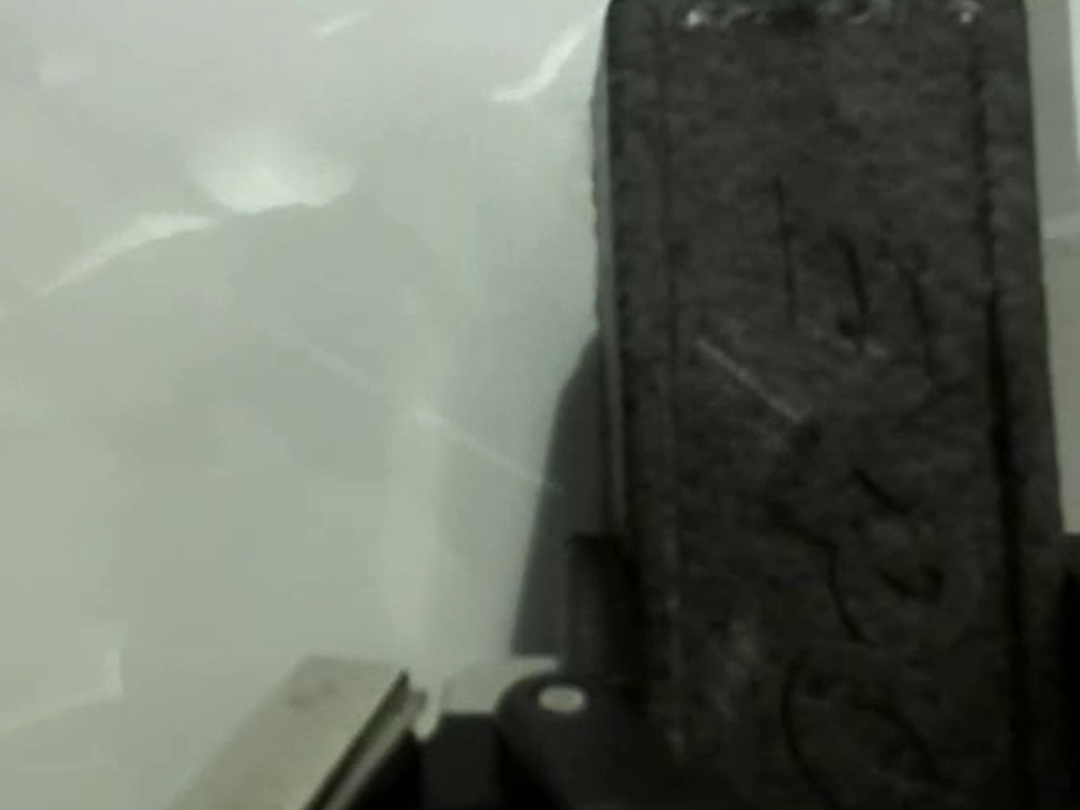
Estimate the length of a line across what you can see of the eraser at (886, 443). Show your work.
Physical size ≈ 5.2 cm
Edge pixels: (607, 465), (1054, 431)
Size in pixels = √((1054 - 607)² + (465 - 431)²) = 448 px
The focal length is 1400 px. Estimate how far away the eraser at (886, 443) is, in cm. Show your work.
Distance = focal length × physical size / size in pixels = 1400 × 5.2 / 448 = 16.2 cm
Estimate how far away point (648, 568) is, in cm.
16.0
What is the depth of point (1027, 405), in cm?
16.4
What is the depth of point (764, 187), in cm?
16.9
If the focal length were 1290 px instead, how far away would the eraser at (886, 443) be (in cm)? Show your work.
Distance = focal length × physical size / size in pixels = 1290 × 5.2 / 448 = 15.0 cm
